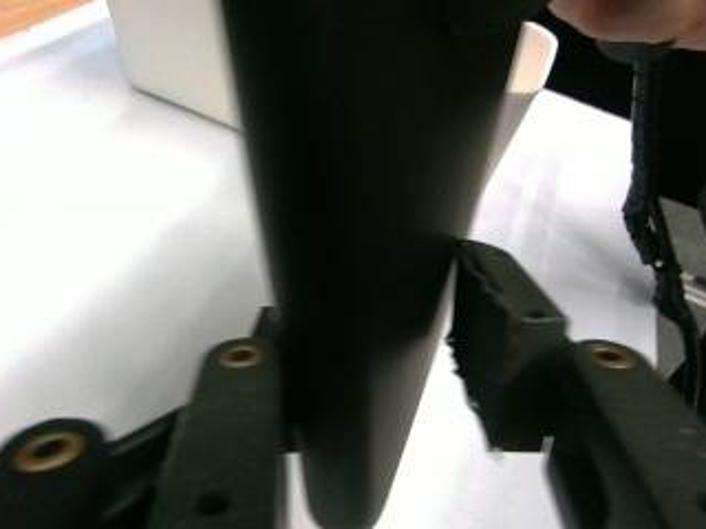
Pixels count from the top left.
Checking: how far is the spot at (590, 148) from my camera right now? Answer: Approximately 40.5 cm.
Checking: how far is the spot at (109, 139) from my camera right now? Answer: Approximately 30.9 cm.
Checking: how far is the spot at (574, 217) from my camera right now? Answer: Approximately 34.1 cm.
Checking: how far is the spot at (54, 150) from my camera right now? Answer: Approximately 29.4 cm.
Checking: how far is the spot at (466, 175) from my camera right now? Answer: Approximately 9.5 cm.
Checking: how far is the spot at (411, 137) from my camera right now? Answer: Approximately 6.9 cm.
Checking: how far is the spot at (596, 314) from my camera right now? Answer: Approximately 28.3 cm.
In three-dimensional space, how far apart are the spot at (590, 148) and the spot at (574, 217)? Answer: Approximately 10.1 cm.
